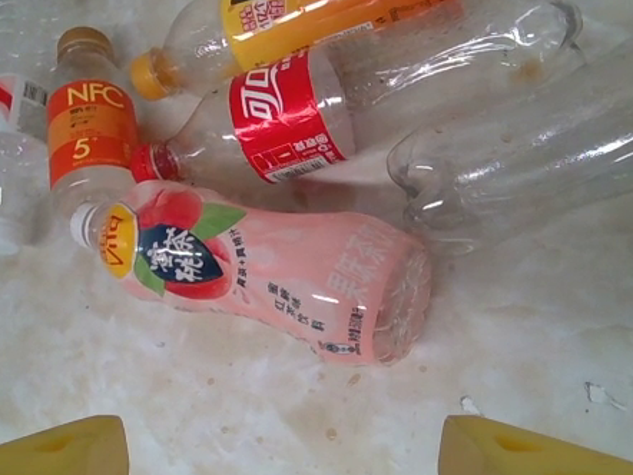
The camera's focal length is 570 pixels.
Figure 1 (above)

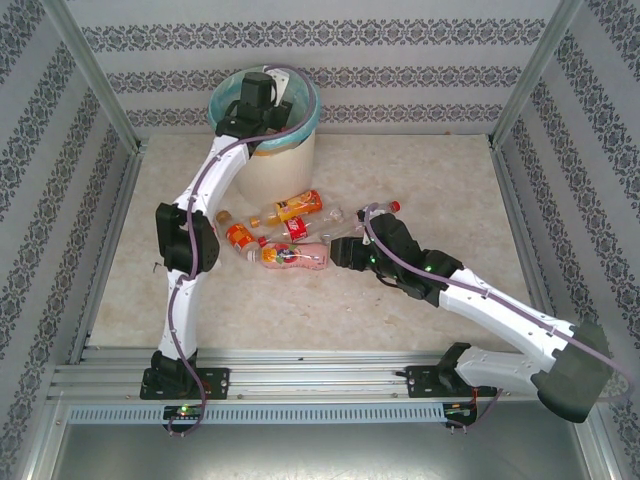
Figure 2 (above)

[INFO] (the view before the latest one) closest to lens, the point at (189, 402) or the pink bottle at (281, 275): The pink bottle at (281, 275)
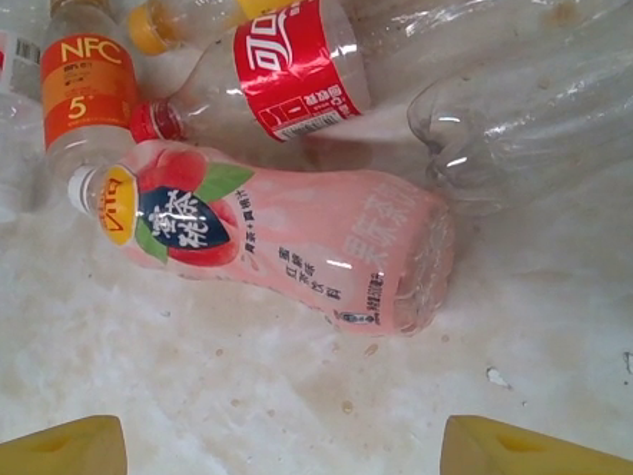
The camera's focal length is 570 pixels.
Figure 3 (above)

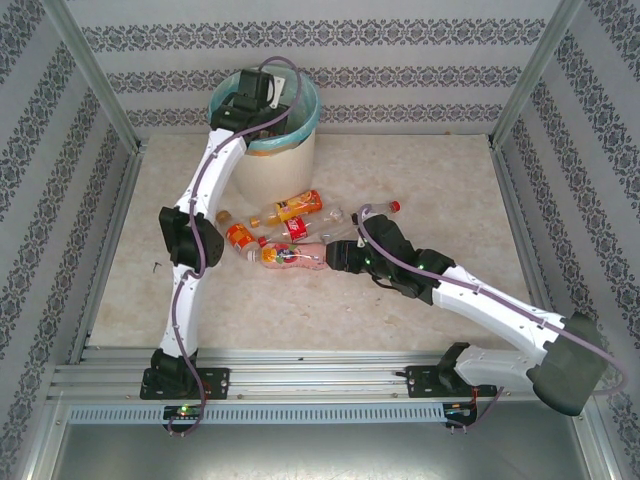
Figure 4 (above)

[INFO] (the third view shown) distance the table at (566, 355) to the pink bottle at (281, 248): 12.2 cm
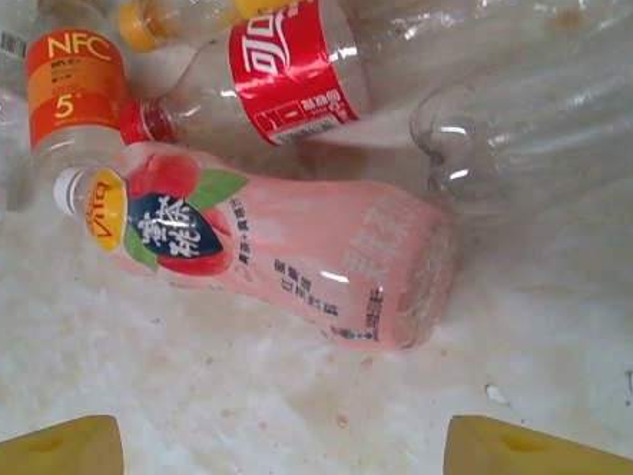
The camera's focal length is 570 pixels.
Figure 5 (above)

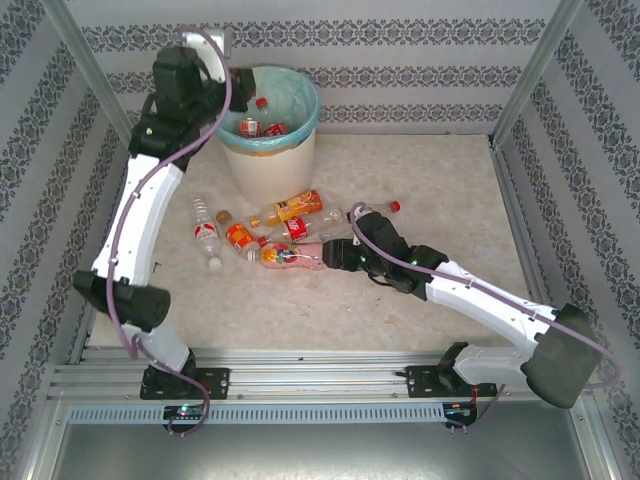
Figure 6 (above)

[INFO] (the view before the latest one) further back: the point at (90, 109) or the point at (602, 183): The point at (90, 109)
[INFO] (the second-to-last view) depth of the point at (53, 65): 30.6 cm
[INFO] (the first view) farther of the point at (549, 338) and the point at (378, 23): The point at (378, 23)
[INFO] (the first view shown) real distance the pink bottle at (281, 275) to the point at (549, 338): 12.0 cm
